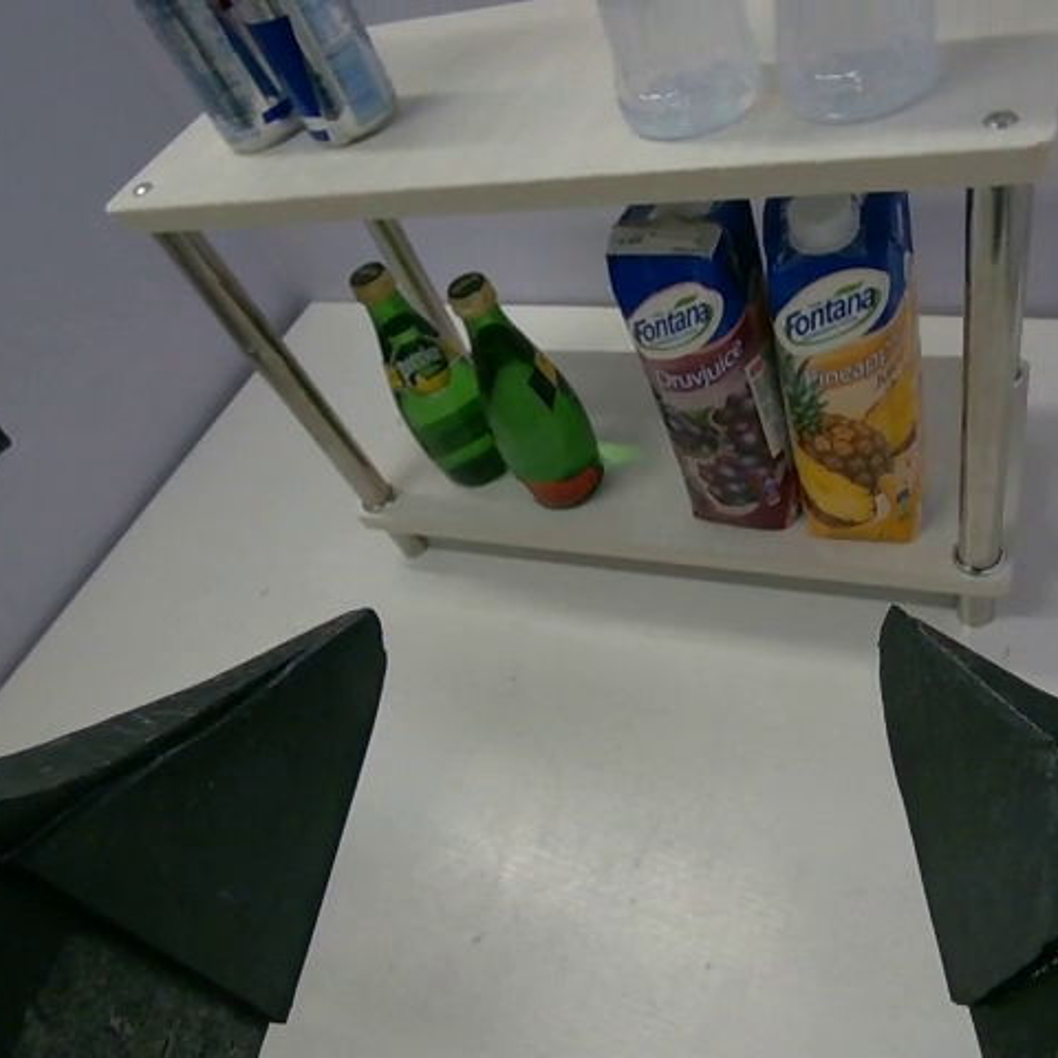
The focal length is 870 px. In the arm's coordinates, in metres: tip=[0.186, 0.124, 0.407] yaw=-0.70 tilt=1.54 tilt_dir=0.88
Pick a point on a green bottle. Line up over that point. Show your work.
Green bottle: at (538, 419)
Where the gripper would land: (848, 1013)
Error right in the picture ≈ -0.150 m
Error up in the picture ≈ 0.334 m
Picture right, in the arm's axes = (cos(yaw), sin(yaw)) = (cos(-0.70), sin(-0.70)) = (0.765, -0.644)
Picture up, in the arm's axes = (-sin(yaw), cos(yaw)) = (0.644, 0.765)
Move = error right × picture right + error up × picture up = -0.150 × (0.765, -0.644) + 0.334 × (0.644, 0.765) = (0.100, 0.352) m
Target = tip + move = (0.186, 0.124) + (0.100, 0.352) = (0.286, 0.476) m
Distance to move = √(0.100² + 0.352²) = 0.366 m
Lined up to begin with (within 0.02 m)? 0.366 ≥ 0.02, so no
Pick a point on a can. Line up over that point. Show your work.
Can: at (245, 100)
Where the gripper would land: (848, 1013)
Error right in the picture ≈ -0.235 m
Error up in the picture ≈ 0.381 m
Picture right, in the arm's axes = (cos(yaw), sin(yaw)) = (cos(-0.70), sin(-0.70)) = (0.765, -0.644)
Picture up, in the arm's axes = (-sin(yaw), cos(yaw)) = (0.644, 0.765)
Move = error right × picture right + error up × picture up = -0.235 × (0.765, -0.644) + 0.381 × (0.644, 0.765) = (0.066, 0.443) m
Target = tip + move = (0.186, 0.124) + (0.066, 0.443) = (0.252, 0.567) m
Distance to move = √(0.066² + 0.443²) = 0.448 m
Lined up to begin with (within 0.02 m)? 0.448 ≥ 0.02, so no
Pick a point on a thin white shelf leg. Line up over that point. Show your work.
Thin white shelf leg: at (999, 210)
Where the gripper would land: (848, 1013)
Error right in the picture ≈ 0.116 m
Error up in the picture ≈ 0.229 m
Picture right, in the arm's axes = (cos(yaw), sin(yaw)) = (cos(-0.70), sin(-0.70)) = (0.765, -0.644)
Picture up, in the arm's axes = (-sin(yaw), cos(yaw)) = (0.644, 0.765)
Move = error right × picture right + error up × picture up = 0.116 × (0.765, -0.644) + 0.229 × (0.644, 0.765) = (0.236, 0.100) m
Target = tip + move = (0.186, 0.124) + (0.236, 0.100) = (0.422, 0.224) m
Distance to move = √(0.236² + 0.100²) = 0.256 m
Lined up to begin with (within 0.02 m)? 0.256 ≥ 0.02, so no
